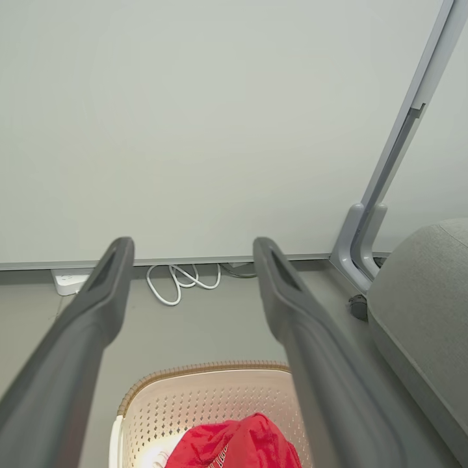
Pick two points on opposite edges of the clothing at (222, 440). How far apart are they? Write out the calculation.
Physical size ~ 16.0 cm
Edge pixels: (179, 440), (287, 440)
Size in the image = 287 - 179 = 108 px
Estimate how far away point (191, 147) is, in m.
0.65
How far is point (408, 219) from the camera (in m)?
0.90
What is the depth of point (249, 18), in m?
0.55
